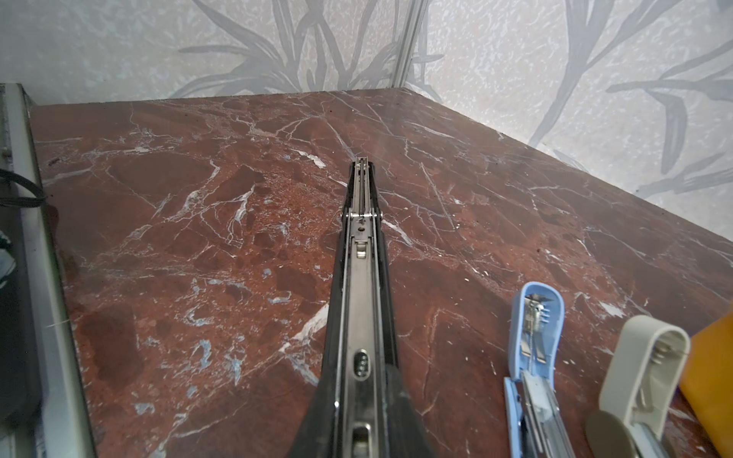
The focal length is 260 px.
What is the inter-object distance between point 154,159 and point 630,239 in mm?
584

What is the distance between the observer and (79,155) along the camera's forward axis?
9.70 inches

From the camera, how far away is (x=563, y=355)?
7.62 inches

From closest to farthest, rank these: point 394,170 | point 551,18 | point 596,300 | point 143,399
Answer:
1. point 143,399
2. point 596,300
3. point 394,170
4. point 551,18

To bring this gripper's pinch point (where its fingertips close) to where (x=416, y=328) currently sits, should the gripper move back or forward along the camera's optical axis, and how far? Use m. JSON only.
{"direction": "forward", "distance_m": 0.091}

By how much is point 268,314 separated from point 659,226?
1.851ft

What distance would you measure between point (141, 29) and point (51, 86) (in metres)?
0.132

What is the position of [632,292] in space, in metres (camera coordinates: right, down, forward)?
(0.283, 0.059, 0.265)

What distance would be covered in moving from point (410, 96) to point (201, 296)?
0.647m

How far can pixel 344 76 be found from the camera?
2.079 ft

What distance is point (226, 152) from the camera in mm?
300

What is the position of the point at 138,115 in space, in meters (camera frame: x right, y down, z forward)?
(-0.272, -0.134, 0.321)

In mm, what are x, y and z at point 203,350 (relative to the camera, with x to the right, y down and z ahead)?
(-88, 64, 148)

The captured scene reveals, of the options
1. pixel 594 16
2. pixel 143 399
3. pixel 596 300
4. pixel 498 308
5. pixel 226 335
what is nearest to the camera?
pixel 143 399

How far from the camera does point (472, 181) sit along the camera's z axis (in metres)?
0.373

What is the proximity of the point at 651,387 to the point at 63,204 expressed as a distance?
0.413 m

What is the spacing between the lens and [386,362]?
0.075 m

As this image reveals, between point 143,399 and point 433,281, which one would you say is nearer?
point 143,399

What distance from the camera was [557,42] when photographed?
0.503 m

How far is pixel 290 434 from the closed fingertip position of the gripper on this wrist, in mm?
65

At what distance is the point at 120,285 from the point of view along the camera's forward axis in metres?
0.165

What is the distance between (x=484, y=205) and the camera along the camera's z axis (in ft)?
1.088

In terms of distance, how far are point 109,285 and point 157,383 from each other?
0.075 metres

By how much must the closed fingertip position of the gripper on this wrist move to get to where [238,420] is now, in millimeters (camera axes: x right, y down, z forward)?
(-58, 38, 34)

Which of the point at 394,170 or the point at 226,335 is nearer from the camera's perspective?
the point at 226,335

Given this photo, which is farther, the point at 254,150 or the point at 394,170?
the point at 394,170

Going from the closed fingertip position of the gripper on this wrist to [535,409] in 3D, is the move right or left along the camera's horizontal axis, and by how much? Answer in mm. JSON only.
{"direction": "right", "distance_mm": 101}
